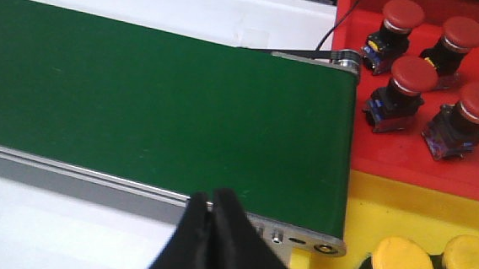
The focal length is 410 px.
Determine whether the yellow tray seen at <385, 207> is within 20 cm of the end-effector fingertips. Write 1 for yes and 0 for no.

0

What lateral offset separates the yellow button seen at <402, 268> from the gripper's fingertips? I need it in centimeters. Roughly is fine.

Right by 12 cm

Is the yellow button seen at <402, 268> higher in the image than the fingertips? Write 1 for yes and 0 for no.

0

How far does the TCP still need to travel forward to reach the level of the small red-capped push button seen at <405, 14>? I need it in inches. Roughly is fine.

12 in

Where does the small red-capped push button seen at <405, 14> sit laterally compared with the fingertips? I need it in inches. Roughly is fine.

Right by 7 in

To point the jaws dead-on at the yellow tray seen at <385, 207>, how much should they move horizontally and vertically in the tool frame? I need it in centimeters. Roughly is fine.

Right by 15 cm, down by 14 cm

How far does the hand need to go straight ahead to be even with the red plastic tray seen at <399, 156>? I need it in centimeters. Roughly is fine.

26 cm

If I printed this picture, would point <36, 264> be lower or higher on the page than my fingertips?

Lower

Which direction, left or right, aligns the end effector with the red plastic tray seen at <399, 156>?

Right

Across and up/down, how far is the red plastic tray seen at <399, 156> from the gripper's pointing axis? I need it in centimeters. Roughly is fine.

Right by 18 cm, down by 11 cm

